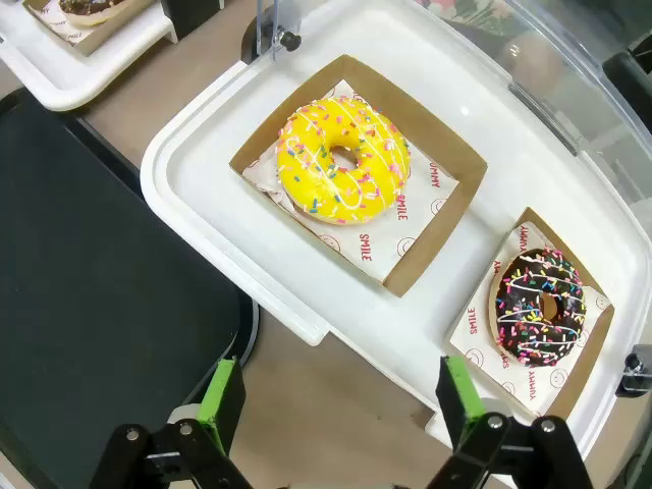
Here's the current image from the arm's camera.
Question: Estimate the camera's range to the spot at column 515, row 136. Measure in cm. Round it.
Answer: approximately 31 cm

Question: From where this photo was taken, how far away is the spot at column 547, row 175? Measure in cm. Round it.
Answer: approximately 31 cm

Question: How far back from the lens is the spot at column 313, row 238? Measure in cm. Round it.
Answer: approximately 26 cm

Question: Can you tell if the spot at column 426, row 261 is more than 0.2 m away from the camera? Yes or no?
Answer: yes

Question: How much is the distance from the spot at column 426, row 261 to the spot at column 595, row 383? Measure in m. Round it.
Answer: approximately 0.23 m

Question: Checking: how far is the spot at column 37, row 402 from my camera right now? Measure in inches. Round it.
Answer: approximately 8 in

